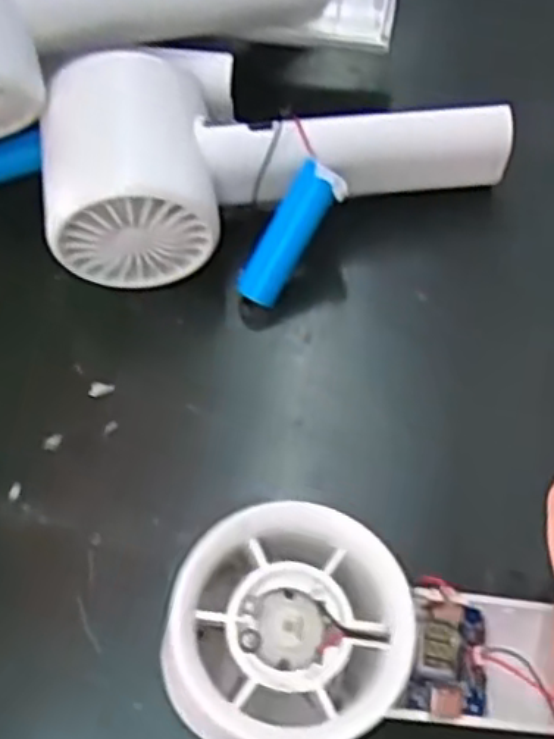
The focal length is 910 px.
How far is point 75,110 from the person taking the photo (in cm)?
29.7

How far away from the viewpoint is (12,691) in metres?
0.26

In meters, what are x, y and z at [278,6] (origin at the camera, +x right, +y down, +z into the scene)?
(0.001, -0.126, 0.324)

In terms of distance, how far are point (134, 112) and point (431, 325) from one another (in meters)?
0.12

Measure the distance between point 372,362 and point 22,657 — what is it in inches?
5.69

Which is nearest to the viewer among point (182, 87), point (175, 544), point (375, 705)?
point (375, 705)

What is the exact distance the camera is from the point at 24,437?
303 mm

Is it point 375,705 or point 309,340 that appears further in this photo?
point 309,340

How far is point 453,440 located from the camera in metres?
0.29

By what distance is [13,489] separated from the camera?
11.54 inches

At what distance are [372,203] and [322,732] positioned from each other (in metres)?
0.19

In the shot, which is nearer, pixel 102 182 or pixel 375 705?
pixel 375 705

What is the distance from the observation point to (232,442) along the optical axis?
0.30 meters

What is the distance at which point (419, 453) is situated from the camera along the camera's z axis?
0.29m

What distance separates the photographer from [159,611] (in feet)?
0.89

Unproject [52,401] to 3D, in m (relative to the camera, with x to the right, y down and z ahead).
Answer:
(-0.075, 0.011, 0.307)

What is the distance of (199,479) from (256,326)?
60mm

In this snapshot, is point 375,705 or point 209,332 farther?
point 209,332

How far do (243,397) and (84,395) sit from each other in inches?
2.08

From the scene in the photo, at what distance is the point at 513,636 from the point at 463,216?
158mm

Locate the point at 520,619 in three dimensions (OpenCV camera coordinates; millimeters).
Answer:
(66, 68, 244)

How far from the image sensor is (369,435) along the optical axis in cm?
29.5

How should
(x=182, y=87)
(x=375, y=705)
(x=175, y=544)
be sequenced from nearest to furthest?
(x=375, y=705), (x=175, y=544), (x=182, y=87)
